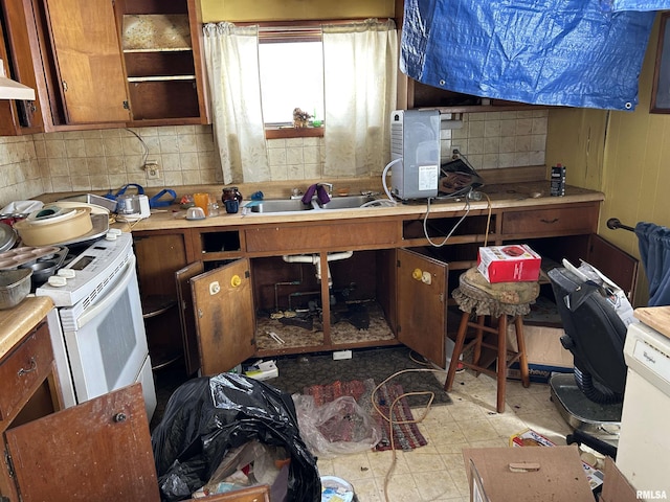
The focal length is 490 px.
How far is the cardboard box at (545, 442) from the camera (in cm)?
199.2
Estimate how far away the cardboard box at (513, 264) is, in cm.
212.1
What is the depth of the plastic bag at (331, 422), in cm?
212.3
